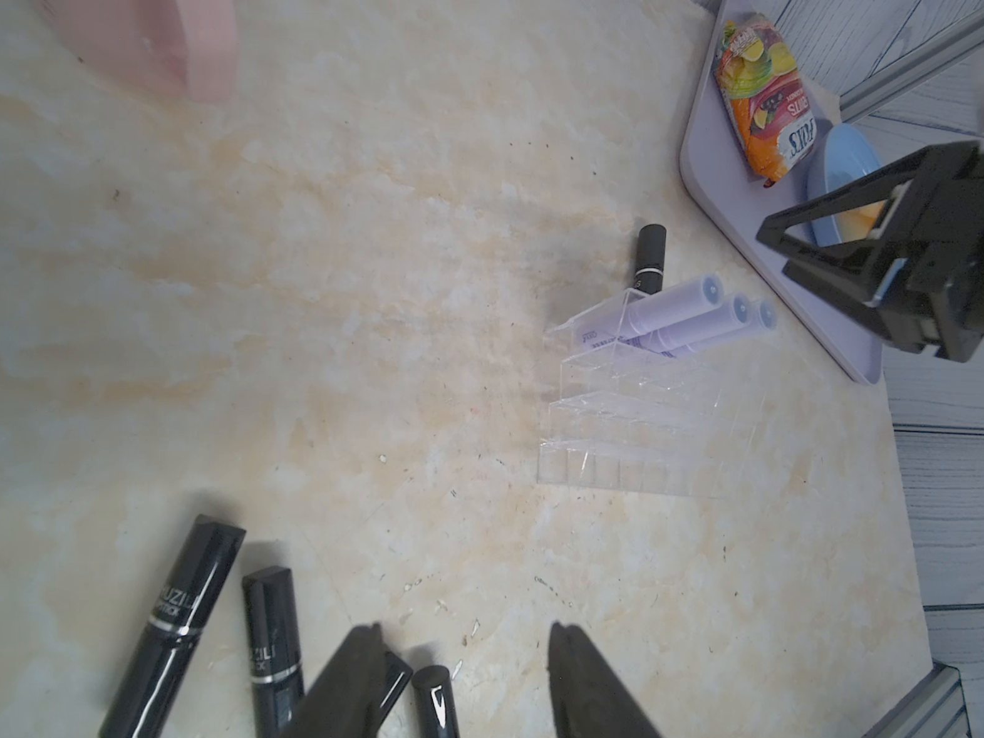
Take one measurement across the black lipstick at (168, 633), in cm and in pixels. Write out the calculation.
Actual size ≈ 1.9 cm
Opposite edges: (146, 624), (196, 646)
Size in pixels = √((196 - 146)² + (646 - 624)²) = 55 px
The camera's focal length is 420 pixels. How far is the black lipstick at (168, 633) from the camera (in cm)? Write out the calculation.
Depth = focal length · actual size / size in pixels = 420 · 1.9 / 55 = 14.5 cm
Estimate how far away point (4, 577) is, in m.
0.148
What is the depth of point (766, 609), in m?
0.361
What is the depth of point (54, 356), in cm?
16.1
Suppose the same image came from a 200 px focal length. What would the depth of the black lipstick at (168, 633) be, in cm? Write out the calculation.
Depth = focal length · actual size / size in pixels = 200 · 1.9 / 55 = 6.9 cm
